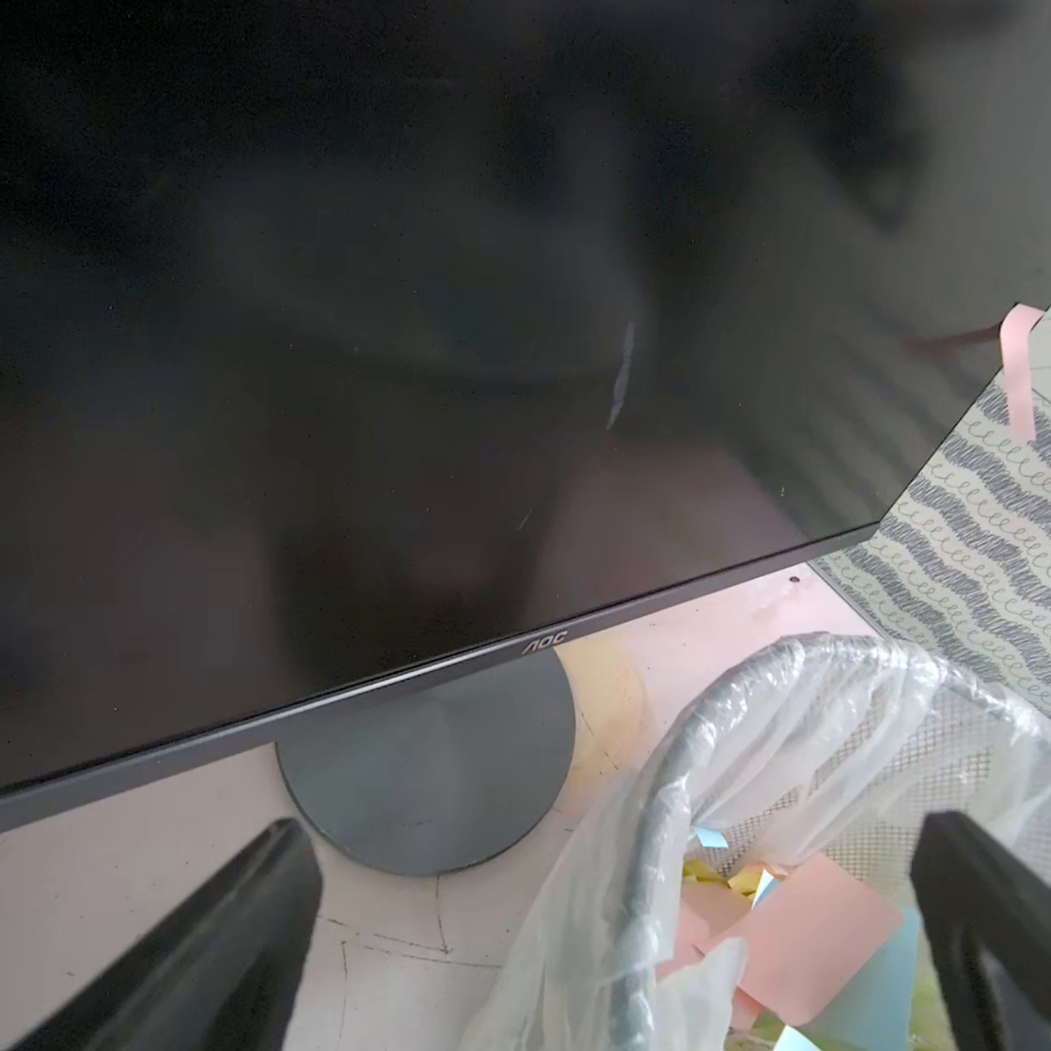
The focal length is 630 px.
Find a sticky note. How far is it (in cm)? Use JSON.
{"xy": [821, 920], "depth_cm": 28.3}
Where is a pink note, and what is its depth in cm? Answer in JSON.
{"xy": [1015, 329], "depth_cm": 36.8}
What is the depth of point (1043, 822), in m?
0.24
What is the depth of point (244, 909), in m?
0.08
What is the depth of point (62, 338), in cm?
11.3
